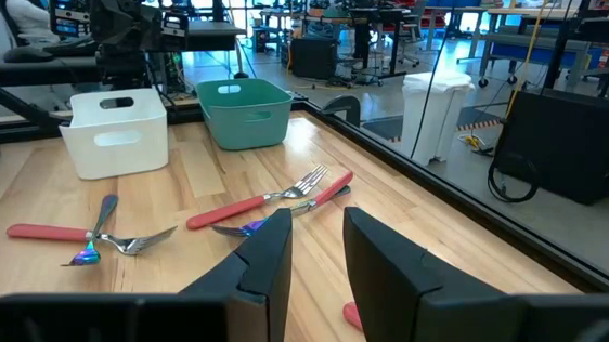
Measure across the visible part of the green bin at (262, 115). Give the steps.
Real span ~ 13.9 cm
Opposite edges: (205, 117), (289, 110)
Span in pixels = sqrt((289 - 205)**2 + (117 - 110)**2) = 84 px
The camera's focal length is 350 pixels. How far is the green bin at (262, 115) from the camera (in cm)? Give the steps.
Distance = focal length * real span / span in pixels = 350 * 13.9 / 84 = 57.9 cm
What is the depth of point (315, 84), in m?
4.676
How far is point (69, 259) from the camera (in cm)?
34.2
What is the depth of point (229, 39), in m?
1.125
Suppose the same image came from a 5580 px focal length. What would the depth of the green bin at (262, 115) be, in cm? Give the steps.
Distance = focal length * real span / span in pixels = 5580 * 13.9 / 84 = 923.4 cm
